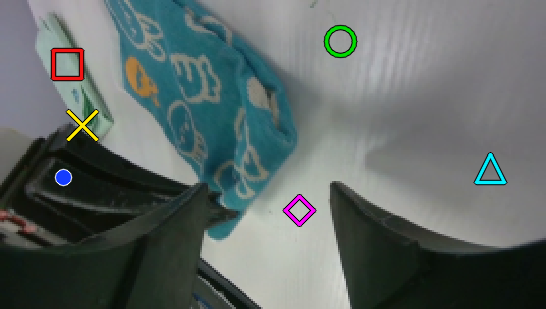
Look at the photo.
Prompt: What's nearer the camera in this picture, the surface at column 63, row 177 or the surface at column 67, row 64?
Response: surface at column 63, row 177

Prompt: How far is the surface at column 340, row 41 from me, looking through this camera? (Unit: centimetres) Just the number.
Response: 13.9

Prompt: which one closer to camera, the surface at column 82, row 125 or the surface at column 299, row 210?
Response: surface at column 299, row 210

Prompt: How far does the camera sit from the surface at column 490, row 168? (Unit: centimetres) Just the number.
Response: 11.6

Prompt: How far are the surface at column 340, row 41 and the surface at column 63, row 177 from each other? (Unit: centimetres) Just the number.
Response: 16.6

